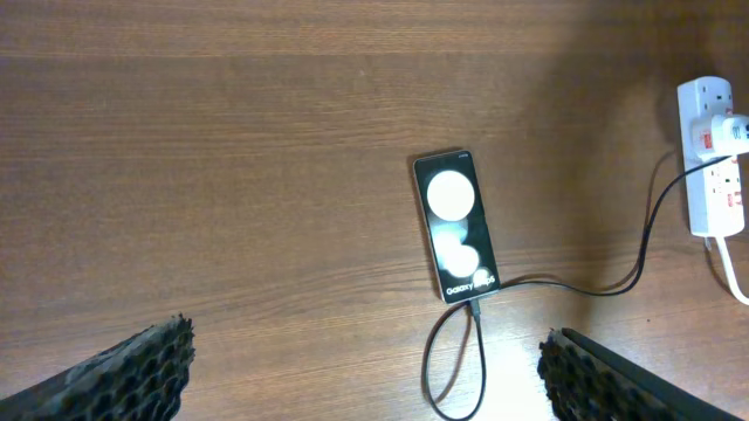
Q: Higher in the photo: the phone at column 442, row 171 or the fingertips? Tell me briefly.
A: In the photo, the phone at column 442, row 171 appears higher than the fingertips.
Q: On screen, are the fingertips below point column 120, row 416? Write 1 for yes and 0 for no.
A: 0.
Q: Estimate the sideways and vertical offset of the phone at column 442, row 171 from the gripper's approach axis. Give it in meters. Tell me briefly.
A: You'd move 0.076 m right and 0.076 m down.
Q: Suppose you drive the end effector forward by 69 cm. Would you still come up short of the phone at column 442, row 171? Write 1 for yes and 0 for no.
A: 0
